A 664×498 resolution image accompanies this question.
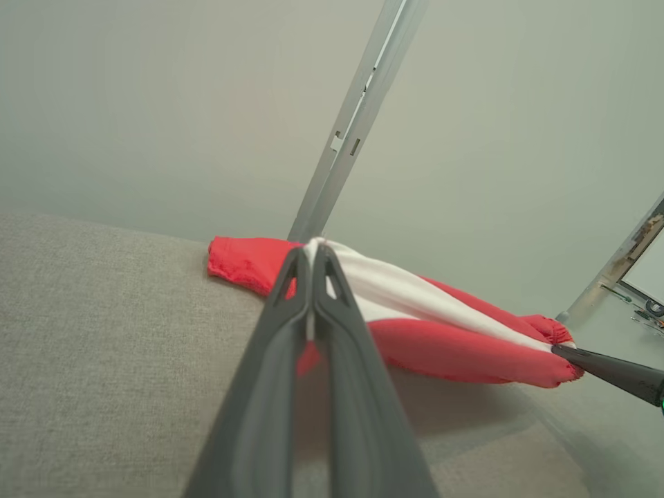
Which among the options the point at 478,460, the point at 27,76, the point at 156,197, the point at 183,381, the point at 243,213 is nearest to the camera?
the point at 183,381

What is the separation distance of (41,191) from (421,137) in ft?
2.362

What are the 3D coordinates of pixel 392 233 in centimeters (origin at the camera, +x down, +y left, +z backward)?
(-3.9, -14.4, -82.7)

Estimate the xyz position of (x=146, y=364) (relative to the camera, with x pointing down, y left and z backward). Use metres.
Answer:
(0.072, 0.115, -0.200)

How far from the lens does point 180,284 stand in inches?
10.97

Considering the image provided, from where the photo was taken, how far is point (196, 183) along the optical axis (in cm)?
59.7

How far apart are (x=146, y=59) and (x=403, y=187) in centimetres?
55.2

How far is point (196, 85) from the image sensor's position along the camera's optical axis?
20.31 inches

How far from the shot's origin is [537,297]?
1.178 m

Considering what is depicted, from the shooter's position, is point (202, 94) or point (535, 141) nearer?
point (202, 94)

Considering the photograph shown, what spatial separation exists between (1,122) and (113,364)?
513 mm

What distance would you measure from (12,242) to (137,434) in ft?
0.650

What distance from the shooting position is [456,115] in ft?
2.377

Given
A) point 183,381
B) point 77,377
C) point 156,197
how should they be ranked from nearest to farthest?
1. point 77,377
2. point 183,381
3. point 156,197

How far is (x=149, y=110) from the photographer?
50.9cm

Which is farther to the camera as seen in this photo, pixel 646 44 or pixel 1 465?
pixel 646 44

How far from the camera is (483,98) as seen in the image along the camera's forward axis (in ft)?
2.388

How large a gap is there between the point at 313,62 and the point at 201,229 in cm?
37.3

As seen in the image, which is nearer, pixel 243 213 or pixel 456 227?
pixel 243 213

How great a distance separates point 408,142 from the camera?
71.6 cm

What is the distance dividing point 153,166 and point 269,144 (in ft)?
0.684

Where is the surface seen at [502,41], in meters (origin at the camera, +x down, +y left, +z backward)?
(-0.414, -0.339, -0.677)

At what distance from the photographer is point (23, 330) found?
182 mm
